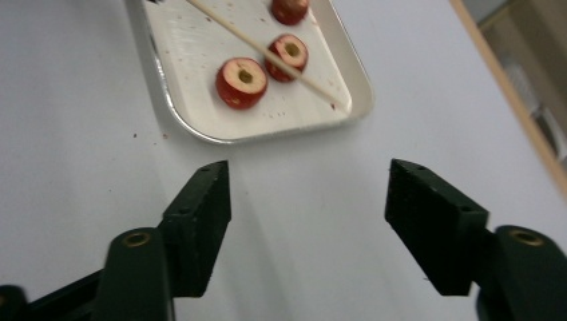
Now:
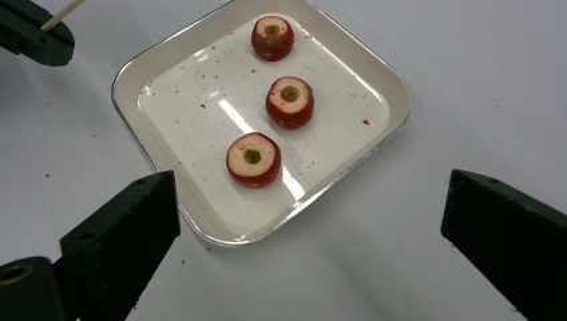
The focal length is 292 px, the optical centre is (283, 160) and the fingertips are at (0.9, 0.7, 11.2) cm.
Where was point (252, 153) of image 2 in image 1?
[245, 74]
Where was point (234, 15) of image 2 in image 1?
out of view
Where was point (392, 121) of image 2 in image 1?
[352, 114]
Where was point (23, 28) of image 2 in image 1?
out of view
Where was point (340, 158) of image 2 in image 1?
[305, 121]
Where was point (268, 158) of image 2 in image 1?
[258, 84]
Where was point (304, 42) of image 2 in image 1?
[310, 25]
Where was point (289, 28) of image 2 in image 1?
[307, 5]
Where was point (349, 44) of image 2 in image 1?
[344, 46]
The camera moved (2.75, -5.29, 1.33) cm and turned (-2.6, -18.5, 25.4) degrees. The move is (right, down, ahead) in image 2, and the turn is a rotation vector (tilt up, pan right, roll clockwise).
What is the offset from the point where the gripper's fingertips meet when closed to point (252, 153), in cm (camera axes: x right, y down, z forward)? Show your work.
Same point in image 1: (245, 74)
Lens distortion: small
Without the rotation = (245, 74) rotated by (2.6, 18.5, -25.4) degrees = (301, 65)
Parallax in y = 65 - 153 = -88 px
Pixels from centre = 65 - 160 = -95 px
Depth = (focal length * move down - pixels from centre * move ahead) / parallax = (292 * (-5.29) - (-95) * 1.33) / (-88) = (-1544.68 - (-126.35)) / (-88) = -1418.33 / (-88) = 16.1 cm
Right of the camera = (x - centre x) * depth / focal length = (252 - 283) * 16.1 / 292 = -1.7 cm
Down from the camera = (y - centre y) * depth / focal length = (153 - 160) * 16.1 / 292 = -0.4 cm
From the fingertips = (right, down, depth) - fingertips = (-1.7, -0.4, 16.1) - (0.9, 0.7, 11.2) = (-2.6, -1.1, 4.9) cm
Between the fingers? no
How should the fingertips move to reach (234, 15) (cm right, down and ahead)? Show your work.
Same point in image 1: out of view, so can't triangulate
Depth by eye: about 21.8 cm
Right of the camera = (x - centre x) * depth / focal length = (234 - 283) * 21.8 / 292 = -3.7 cm
Down from the camera = (y - centre y) * depth / focal length = (15 - 160) * 21.8 / 292 = -10.8 cm
From the fingertips = (right, down, depth) - fingertips = (-3.7, -10.8, 21.8) - (0.9, 0.7, 11.2) = (-4.6, -11.5, 10.6) cm
Between the fingers? no
